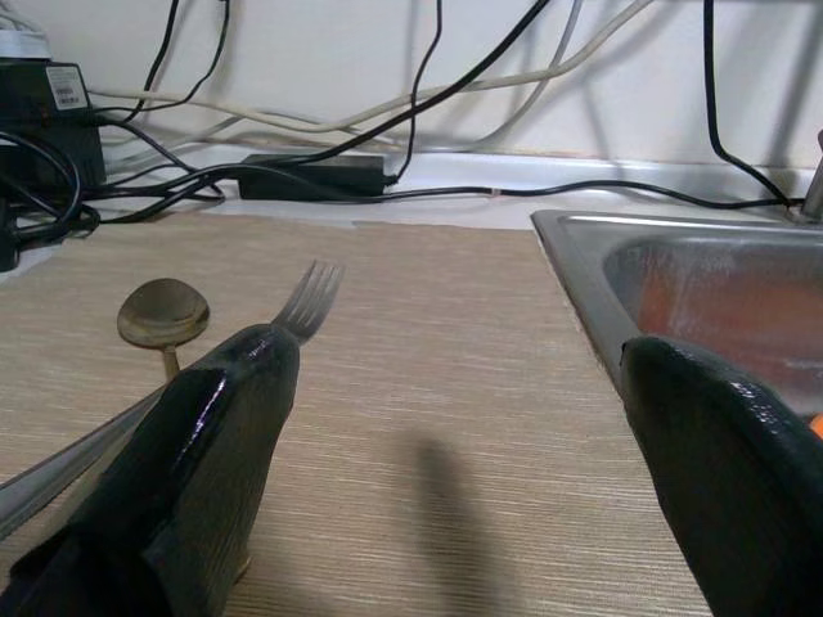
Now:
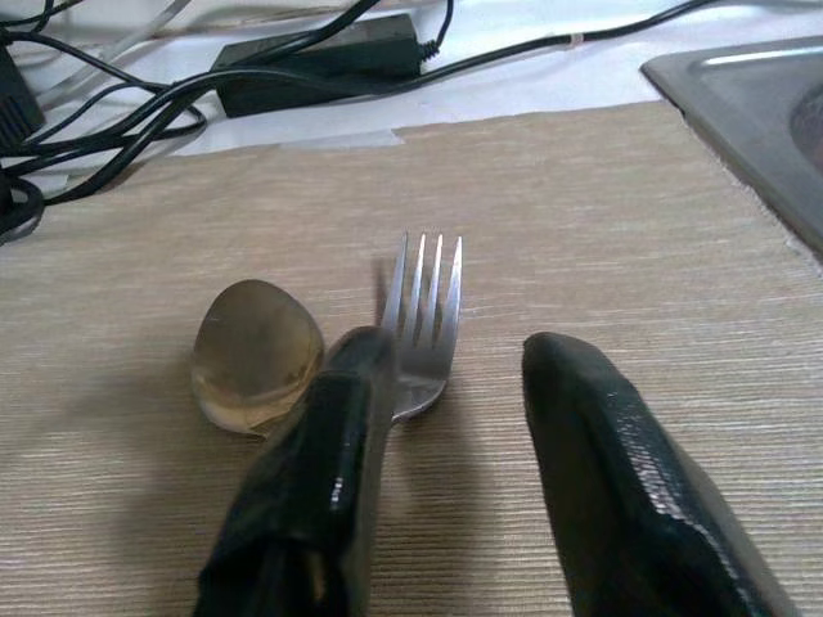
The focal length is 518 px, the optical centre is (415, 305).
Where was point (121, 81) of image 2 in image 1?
[171, 162]
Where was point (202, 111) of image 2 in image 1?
[224, 192]
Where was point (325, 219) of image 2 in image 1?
[289, 257]
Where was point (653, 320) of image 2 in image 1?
[466, 323]
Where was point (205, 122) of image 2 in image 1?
[224, 198]
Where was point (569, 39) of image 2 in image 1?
[490, 191]
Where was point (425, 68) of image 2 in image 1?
[386, 191]
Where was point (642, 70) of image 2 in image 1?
[531, 216]
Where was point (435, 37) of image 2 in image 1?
[396, 173]
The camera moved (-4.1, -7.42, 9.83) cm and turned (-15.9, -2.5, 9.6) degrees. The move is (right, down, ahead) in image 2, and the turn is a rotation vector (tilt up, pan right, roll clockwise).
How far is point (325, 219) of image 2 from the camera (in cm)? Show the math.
Same point in image 1: (289, 257)
Lens distortion: small
Without the rotation = (289, 257) rotated by (15.9, 2.5, -9.6) degrees = (287, 128)
Shift in y = 128 - 219 = -91 px
Pixels from centre = 128 - 305 = -177 px
Depth = (focal length · move down - pixels from centre · move ahead) / shift = (518 · (-7.42) - (-177) · 9.83) / (-91) = (-3843.56 - (-1739.91)) / (-91) = -2103.65 / (-91) = 23.1 cm
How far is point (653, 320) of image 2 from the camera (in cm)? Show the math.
Same point in image 1: (466, 323)
Lens distortion: small
Without the rotation = (466, 323) rotated by (15.9, 2.5, -9.6) degrees = (481, 166)
Shift in x = 481 - 653 = -172 px
Pixels from centre = 481 - 415 = 66 px
Depth = (focal length · move right - pixels from centre · move ahead) / shift = (518 · (-4.1) - 66 · 9.83) / (-172) = (-2123.8 - 648.78) / (-172) = -2772.58 / (-172) = 16.1 cm
